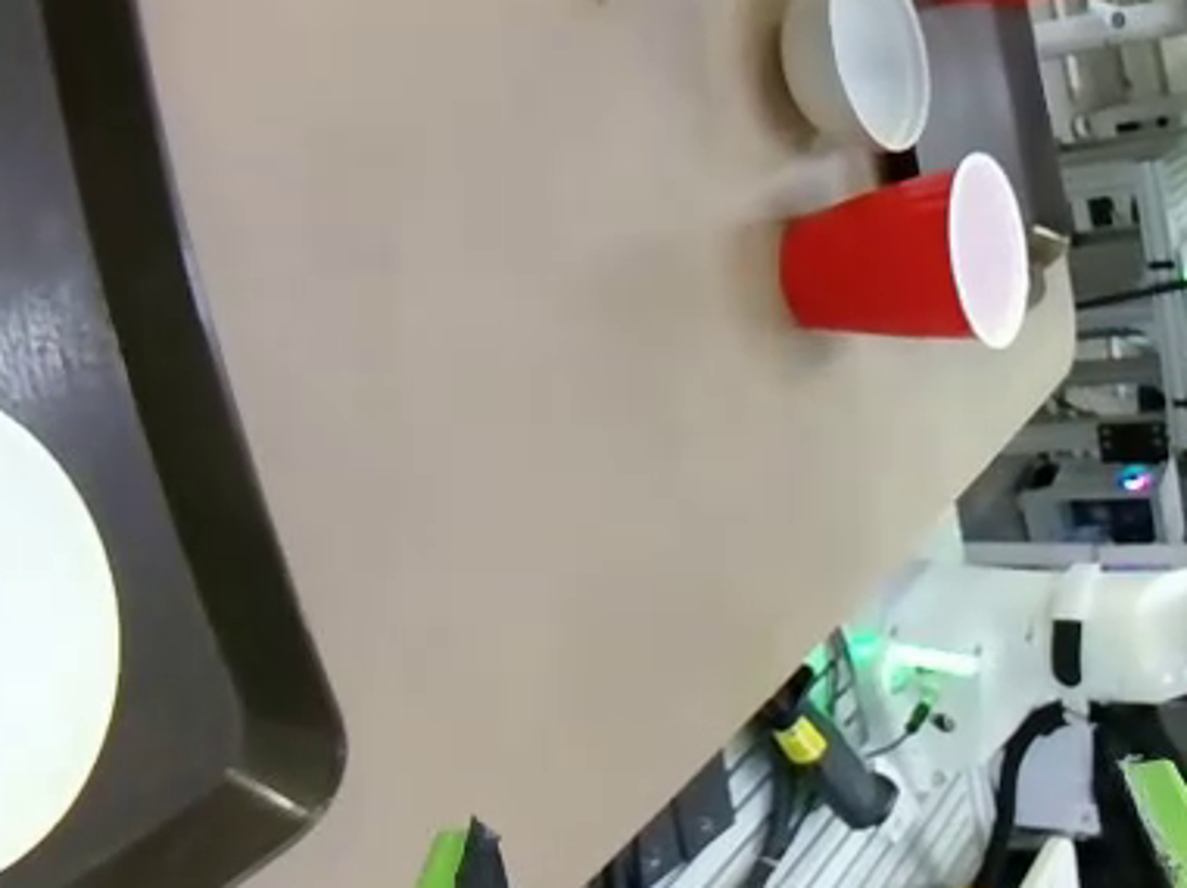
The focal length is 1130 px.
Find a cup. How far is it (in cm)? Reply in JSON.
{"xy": [920, 257], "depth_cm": 53.4}
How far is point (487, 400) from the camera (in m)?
0.414
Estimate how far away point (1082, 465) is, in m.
2.929
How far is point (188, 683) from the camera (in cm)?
30.0
